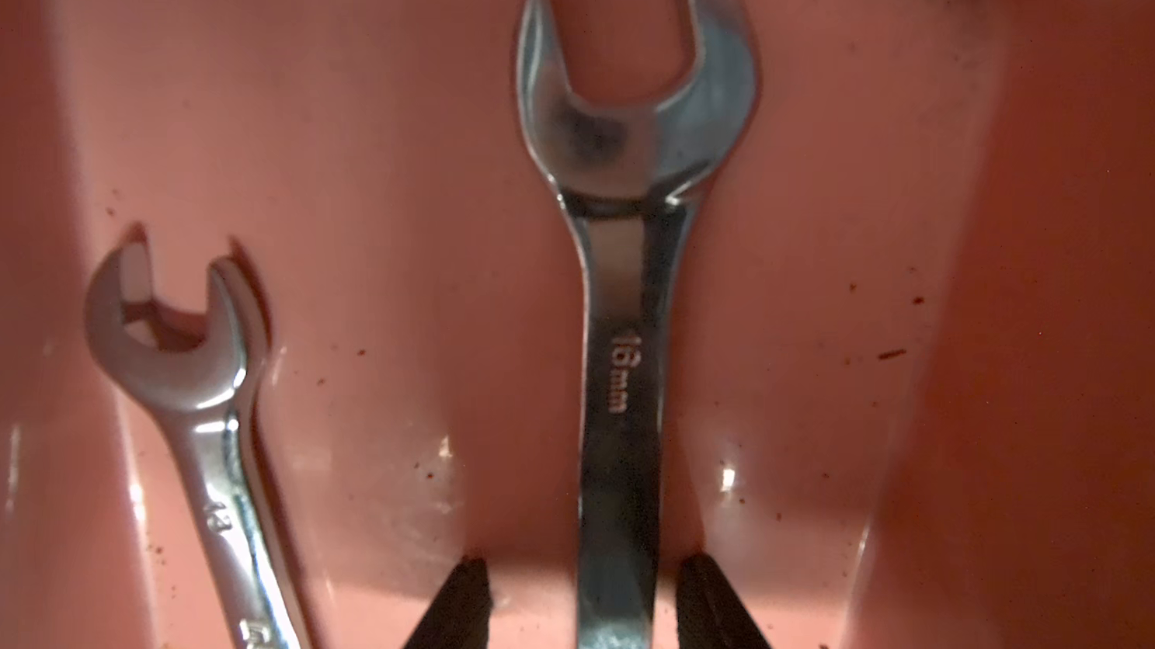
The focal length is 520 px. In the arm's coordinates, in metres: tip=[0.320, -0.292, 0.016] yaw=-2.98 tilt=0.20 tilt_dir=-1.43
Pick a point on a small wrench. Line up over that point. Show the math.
Small wrench: pixel (222, 470)
Where the gripper would land: (585, 581)
Gap right in the image ≈ -0.061 m
Gap up in the image ≈ 0.022 m
Image right, in the arm's axes = (cos(yaw), sin(yaw)) = (cos(-2.98), sin(-2.98)) = (-0.987, -0.161)
Image up, in the arm's axes = (-sin(yaw), cos(yaw)) = (0.161, -0.987)
Move = gap right × image right + gap up × image up = -0.061 × (-0.987, -0.161) + 0.022 × (0.161, -0.987) = (0.064, -0.012) m
Target = tip + move = (0.320, -0.292) + (0.064, -0.012) = (0.384, -0.304) m
Distance to move = √(0.064² + (-0.012)²) = 0.065 m
Already lined up (within 0.02 m)? 0.065 ≥ 0.02, so no
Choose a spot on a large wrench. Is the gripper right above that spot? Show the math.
Large wrench: pixel (621, 390)
Where the gripper would land: (585, 581)
Gap right in the image ≈ 0.006 m
Gap up in the image ≈ 0.037 m
Image right, in the arm's axes = (cos(yaw), sin(yaw)) = (cos(-2.98), sin(-2.98)) = (-0.987, -0.161)
Image up, in the arm's axes = (-sin(yaw), cos(yaw)) = (0.161, -0.987)
Move = gap right × image right + gap up × image up = 0.006 × (-0.987, -0.161) + 0.037 × (0.161, -0.987) = (0.000, -0.037) m
Target = tip + move = (0.320, -0.292) + (0.000, -0.037) = (0.320, -0.329) m
Distance to move = √(0.000² + (-0.037)²) = 0.037 m
Lined up (within 0.02 m)? 0.037 ≥ 0.02, so no
